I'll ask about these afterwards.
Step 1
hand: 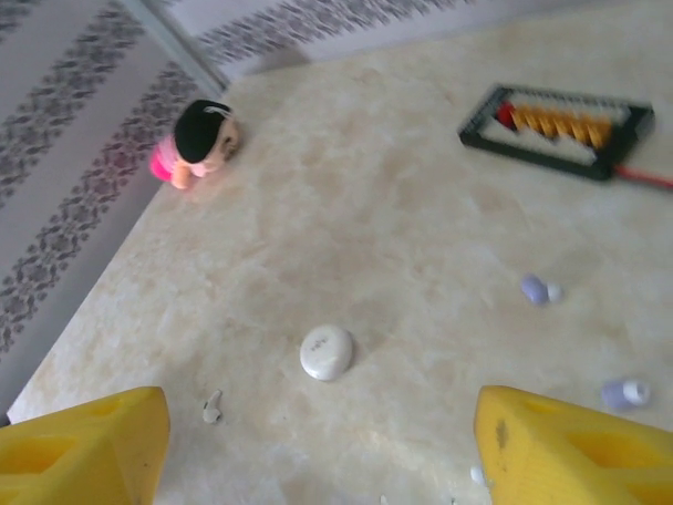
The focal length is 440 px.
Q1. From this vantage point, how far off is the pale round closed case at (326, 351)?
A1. About 372 mm from the camera.

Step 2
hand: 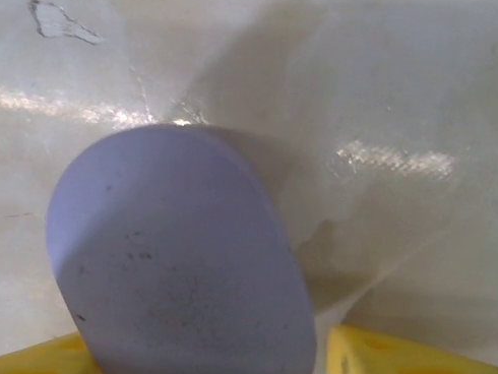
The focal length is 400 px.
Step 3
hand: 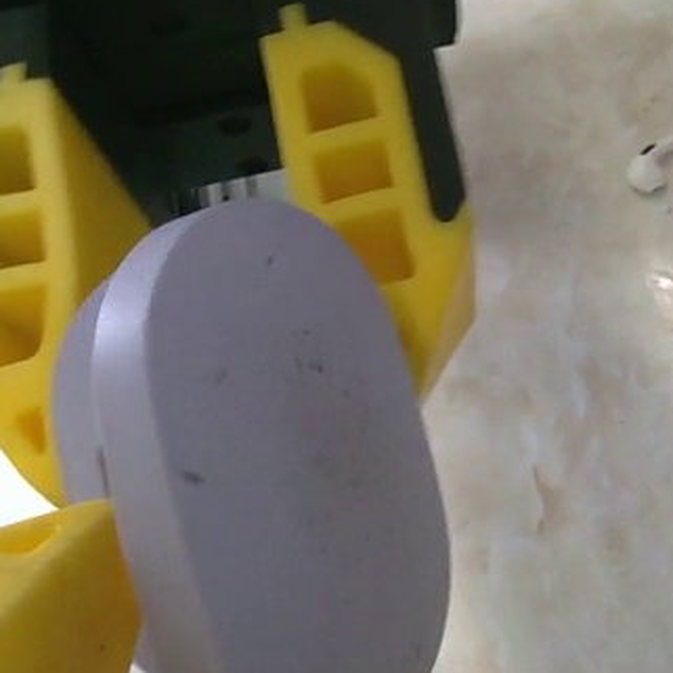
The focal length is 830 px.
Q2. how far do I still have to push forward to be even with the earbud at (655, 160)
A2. Close to 265 mm.

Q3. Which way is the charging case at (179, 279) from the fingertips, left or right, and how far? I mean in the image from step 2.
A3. Around 8 mm left.

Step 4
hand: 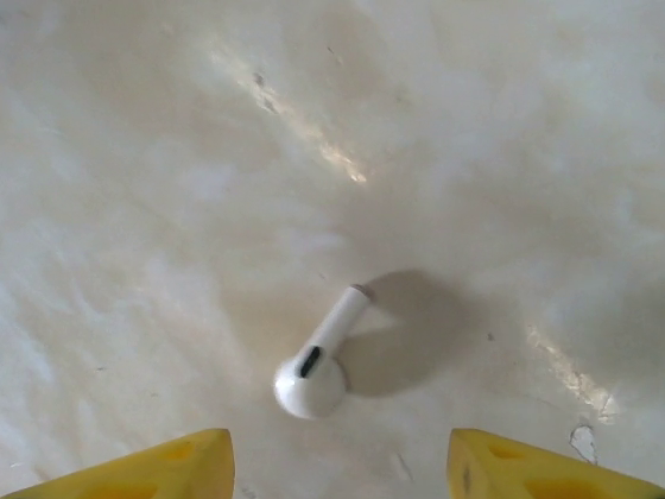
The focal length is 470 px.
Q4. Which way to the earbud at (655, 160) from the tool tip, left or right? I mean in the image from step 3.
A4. Right, no doubt.

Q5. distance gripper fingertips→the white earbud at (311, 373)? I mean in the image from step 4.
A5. Around 26 mm, I'd say.

